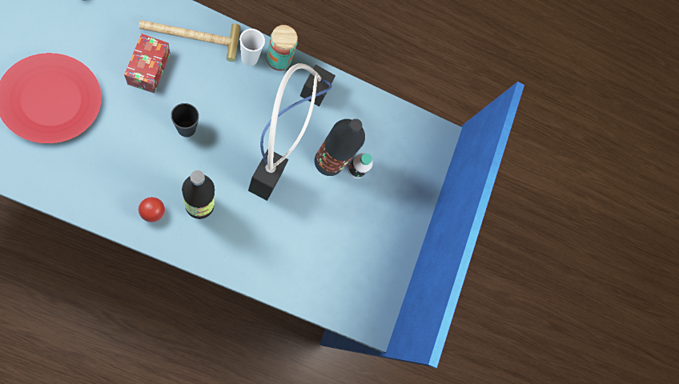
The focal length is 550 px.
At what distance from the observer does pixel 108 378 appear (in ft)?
7.17

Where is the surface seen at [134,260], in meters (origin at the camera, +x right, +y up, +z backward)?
(-0.855, -0.286, -2.308)

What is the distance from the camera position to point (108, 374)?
2.19 metres

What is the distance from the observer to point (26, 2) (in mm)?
1509

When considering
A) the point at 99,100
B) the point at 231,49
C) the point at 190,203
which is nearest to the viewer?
the point at 190,203

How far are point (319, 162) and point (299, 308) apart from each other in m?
0.40

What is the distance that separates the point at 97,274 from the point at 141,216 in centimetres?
102.2

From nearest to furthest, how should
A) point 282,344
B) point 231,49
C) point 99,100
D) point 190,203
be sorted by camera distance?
1. point 190,203
2. point 99,100
3. point 231,49
4. point 282,344

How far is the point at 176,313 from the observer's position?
2.30 m

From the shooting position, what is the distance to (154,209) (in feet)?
4.60

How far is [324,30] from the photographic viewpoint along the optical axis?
275.3 cm

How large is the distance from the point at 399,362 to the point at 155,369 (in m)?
1.03

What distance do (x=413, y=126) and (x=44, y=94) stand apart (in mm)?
1032

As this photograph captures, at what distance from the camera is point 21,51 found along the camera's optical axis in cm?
147.5

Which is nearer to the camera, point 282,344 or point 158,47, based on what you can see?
point 158,47

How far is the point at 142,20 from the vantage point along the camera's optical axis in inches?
61.03

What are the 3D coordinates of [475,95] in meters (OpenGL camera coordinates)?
(0.703, 0.500, -2.863)

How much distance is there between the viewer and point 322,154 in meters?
1.48

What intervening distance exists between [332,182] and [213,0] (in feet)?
4.97

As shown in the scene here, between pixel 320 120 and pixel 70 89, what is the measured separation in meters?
0.68

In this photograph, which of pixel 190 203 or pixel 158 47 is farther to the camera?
pixel 158 47

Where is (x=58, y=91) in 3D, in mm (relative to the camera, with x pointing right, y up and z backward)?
(-746, 267, -1469)

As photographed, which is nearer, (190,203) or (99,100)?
(190,203)
